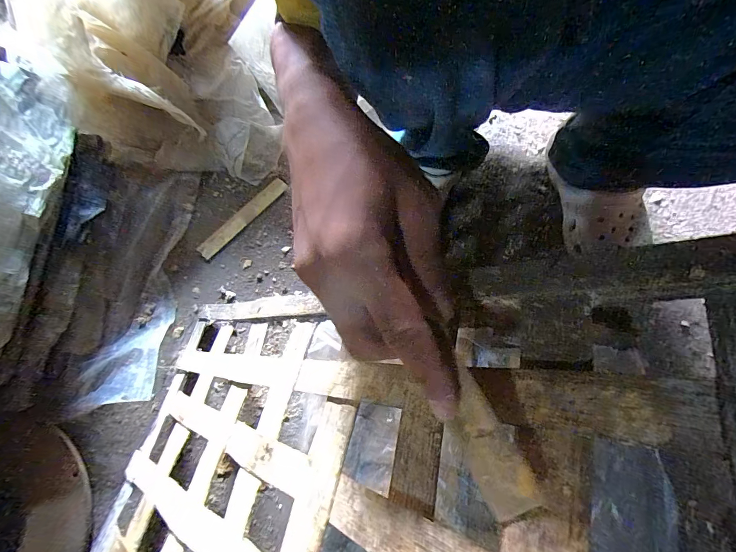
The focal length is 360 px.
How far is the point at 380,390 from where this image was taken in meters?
0.228

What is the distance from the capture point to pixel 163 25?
0.473 meters

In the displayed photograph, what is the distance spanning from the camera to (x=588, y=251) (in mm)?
479

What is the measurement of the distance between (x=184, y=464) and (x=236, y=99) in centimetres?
46.6

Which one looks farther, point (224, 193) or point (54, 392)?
point (224, 193)

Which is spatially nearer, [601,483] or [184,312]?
[601,483]

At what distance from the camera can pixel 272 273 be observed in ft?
1.705

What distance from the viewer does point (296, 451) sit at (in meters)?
0.251

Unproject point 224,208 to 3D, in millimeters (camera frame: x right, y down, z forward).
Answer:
(-219, -104, 544)

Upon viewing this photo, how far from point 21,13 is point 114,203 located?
0.213 metres

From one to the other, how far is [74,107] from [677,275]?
0.593 m

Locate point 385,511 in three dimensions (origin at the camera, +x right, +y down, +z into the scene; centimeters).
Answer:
(0.9, 12.3, 18.6)

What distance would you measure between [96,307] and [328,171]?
0.448 meters

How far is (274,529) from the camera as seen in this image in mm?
232

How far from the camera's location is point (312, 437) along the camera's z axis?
248 mm

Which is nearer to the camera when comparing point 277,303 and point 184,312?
point 277,303

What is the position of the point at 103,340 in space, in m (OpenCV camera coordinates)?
(-0.345, 0.084, 0.465)

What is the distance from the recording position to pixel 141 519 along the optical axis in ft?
1.126

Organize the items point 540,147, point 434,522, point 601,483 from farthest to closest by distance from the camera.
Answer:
point 540,147 → point 434,522 → point 601,483

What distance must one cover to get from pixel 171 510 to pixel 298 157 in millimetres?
334

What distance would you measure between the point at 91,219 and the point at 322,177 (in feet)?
1.445

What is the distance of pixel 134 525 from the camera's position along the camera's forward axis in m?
0.346

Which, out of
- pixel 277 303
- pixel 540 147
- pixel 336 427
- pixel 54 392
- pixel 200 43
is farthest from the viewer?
pixel 540 147
